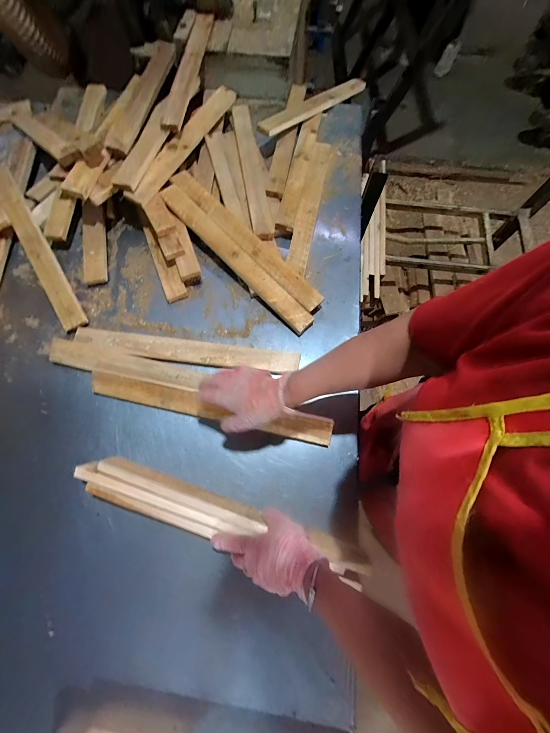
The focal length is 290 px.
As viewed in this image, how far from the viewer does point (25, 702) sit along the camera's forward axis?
45.0 cm

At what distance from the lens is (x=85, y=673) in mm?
461

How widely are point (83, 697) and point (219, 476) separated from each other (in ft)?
1.25

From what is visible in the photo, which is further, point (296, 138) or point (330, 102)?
point (330, 102)

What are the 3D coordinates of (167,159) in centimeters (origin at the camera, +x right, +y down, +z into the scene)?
(-28.7, -55.3, 76.6)

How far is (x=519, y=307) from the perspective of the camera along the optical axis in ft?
0.69

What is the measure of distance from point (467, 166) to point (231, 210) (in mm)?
2102

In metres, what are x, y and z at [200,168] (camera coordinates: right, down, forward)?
(-0.212, -0.561, 0.810)

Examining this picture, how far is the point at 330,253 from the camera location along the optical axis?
2.453 feet

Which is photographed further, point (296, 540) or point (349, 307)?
point (349, 307)

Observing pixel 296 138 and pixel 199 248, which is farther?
pixel 296 138

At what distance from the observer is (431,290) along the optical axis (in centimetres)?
110.8

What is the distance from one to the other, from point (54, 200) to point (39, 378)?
0.47m

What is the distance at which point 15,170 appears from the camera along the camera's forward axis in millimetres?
786

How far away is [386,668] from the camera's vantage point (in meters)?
0.30

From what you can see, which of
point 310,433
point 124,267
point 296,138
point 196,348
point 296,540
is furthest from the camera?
point 296,138

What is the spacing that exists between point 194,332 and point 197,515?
1.243 ft

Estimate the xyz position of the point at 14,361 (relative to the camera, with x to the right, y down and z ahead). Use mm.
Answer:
(-583, -10, 640)

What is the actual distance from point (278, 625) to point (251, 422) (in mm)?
352

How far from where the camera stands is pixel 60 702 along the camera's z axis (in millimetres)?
453

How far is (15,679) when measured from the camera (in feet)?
1.50

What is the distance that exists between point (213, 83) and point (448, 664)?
1419 millimetres

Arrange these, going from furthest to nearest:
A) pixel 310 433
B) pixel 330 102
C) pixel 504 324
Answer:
pixel 330 102 → pixel 310 433 → pixel 504 324
